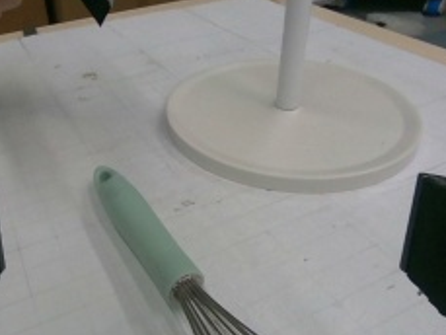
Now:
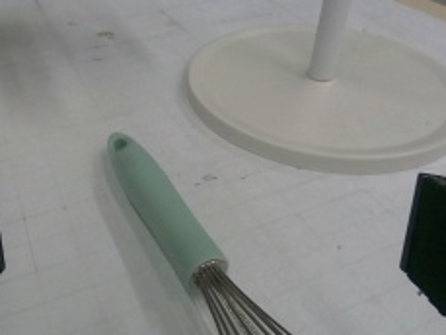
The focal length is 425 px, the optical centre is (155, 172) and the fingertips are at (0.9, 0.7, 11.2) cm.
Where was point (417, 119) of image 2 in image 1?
[374, 140]
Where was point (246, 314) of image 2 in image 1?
[220, 322]
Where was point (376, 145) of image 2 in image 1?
[337, 165]
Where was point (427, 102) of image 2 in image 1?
[382, 124]
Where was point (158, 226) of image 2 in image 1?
[141, 248]
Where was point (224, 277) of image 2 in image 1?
[200, 290]
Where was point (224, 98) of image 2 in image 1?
[200, 130]
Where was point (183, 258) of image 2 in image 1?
[163, 275]
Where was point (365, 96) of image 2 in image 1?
[327, 121]
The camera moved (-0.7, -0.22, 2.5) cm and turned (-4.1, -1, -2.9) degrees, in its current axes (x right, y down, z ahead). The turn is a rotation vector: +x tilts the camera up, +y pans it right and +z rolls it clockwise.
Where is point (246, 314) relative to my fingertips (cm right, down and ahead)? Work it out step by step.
Same point in image 1: (220, 322)
Lens distortion: small
Corrected for the turn = (220, 322) rotated by (4.1, 1, 2.9) degrees = (219, 292)
Shift in x = 219 - 246 = -27 px
Pixels from centre = 219 - 155 = 64 px
Depth = (focal length * move right - pixels from centre * move ahead) / shift = (425 * (-0.7) - 64 * 2.5) / (-27) = (-297.5 - 160) / (-27) = -457.5 / (-27) = 16.9 cm
Right of the camera = (x - centre x) * depth / focal length = (246 - 155) * 16.9 / 425 = 3.6 cm
Down from the camera = (y - centre y) * depth / focal length = (314 - 172) * 16.9 / 425 = 5.6 cm
From the fingertips = (right, down, depth) - fingertips = (3.6, 5.6, 16.9) - (0.9, 0.7, 11.2) = (2.7, 4.9, 5.7) cm
Between the fingers? no
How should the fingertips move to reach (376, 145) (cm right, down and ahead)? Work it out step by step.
Same point in image 1: (337, 165)
Lens distortion: small
Corrected for the turn = (337, 165) rotated by (4.1, 1, 2.9) degrees = (347, 144)
Shift in x = 347 - 376 = -29 px
Pixels from centre = 347 - 155 = 192 px
Depth = (focal length * move right - pixels from centre * move ahead) / shift = (425 * (-0.7) - 192 * 2.5) / (-29) = (-297.5 - 480) / (-29) = -777.5 / (-29) = 26.8 cm
Right of the camera = (x - centre x) * depth / focal length = (376 - 155) * 26.8 / 425 = 13.9 cm
Down from the camera = (y - centre y) * depth / focal length = (145 - 172) * 26.8 / 425 = -1.7 cm
From the fingertips = (right, down, depth) - fingertips = (13.9, -1.7, 26.8) - (0.9, 0.7, 11.2) = (13.0, -2.4, 15.6) cm
Between the fingers? no
